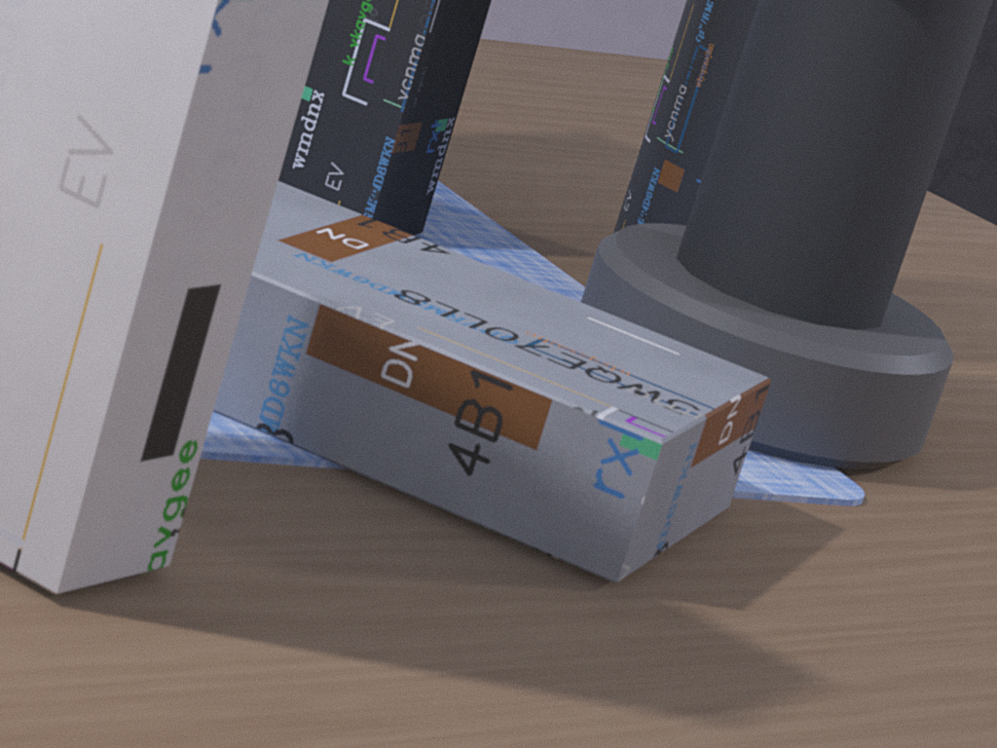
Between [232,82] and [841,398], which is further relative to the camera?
[841,398]

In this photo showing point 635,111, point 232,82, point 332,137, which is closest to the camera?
point 232,82

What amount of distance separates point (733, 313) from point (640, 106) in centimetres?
43.0

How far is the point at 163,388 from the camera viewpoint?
65.5cm

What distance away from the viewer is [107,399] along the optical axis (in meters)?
0.640

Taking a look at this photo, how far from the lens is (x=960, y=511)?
0.900 m

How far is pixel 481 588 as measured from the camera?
28.87 inches

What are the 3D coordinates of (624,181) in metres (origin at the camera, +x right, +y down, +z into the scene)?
(0.046, -0.070, 1.168)

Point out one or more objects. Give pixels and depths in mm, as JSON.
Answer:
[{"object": "box", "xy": [483, 391], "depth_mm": 760}]

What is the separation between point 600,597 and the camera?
0.751 m

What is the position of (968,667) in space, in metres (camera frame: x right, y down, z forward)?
(0.115, 0.072, 0.779)

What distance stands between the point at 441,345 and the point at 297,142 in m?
0.227

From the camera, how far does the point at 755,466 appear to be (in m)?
0.878

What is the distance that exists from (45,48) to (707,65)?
1.223 ft

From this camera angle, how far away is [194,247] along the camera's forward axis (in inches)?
25.33

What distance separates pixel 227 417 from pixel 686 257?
0.182 m

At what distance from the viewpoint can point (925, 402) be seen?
0.908 m

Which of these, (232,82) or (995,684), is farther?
(995,684)
